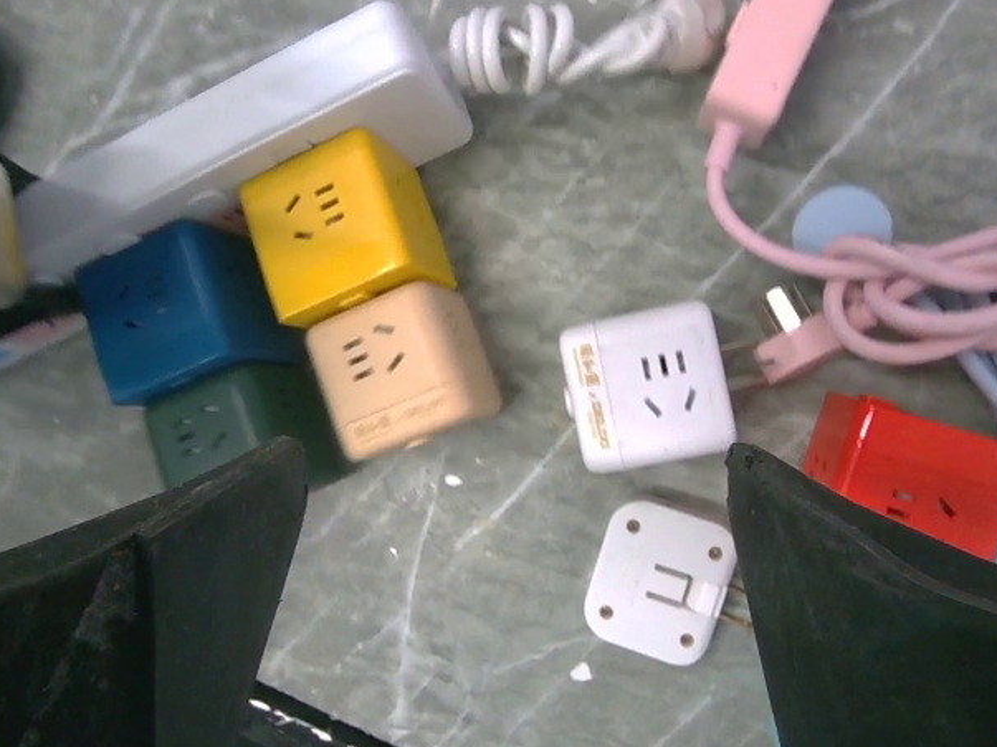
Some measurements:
Operator: Would a block dropped immediately to the image-right of the yellow plug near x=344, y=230 crowd the space between the yellow plug and the white adapter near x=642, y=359?
Robot: yes
Operator: Suppose the picture is mirrored top-to-bottom. Is the white power strip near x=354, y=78 then to the left or right of the blue plug cube near x=179, y=309?
Robot: right
Operator: Does a tool sliding straight from the blue plug cube near x=179, y=309 to the white power strip move toward the image's right edge?
Robot: yes
Operator: Plotting raw top-origin pixel (x, y) centers on a standard y-up chart, which point sits nearer the chart's top, the yellow plug or the white power strip?
Robot: the yellow plug
Operator: If the wrist camera were remounted upside down, on which side of the gripper would the yellow plug show up in its photos, left or right?
Robot: right
